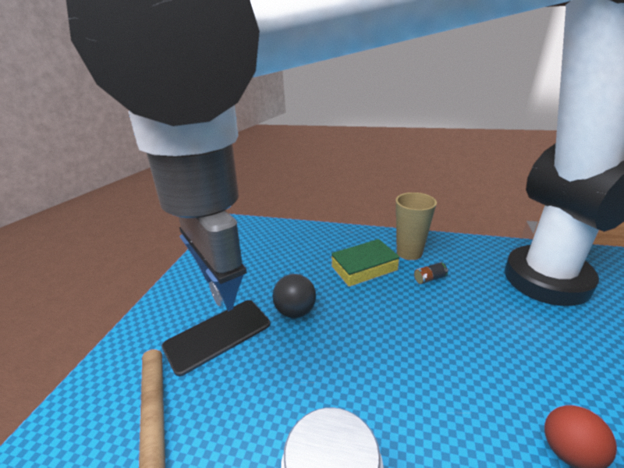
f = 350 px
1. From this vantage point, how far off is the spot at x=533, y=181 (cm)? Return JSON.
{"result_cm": 50.7}
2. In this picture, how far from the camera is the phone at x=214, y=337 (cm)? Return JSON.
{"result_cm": 49.9}
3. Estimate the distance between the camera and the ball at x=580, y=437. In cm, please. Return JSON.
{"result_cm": 32.1}
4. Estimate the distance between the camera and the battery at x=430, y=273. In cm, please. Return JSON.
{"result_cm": 57.8}
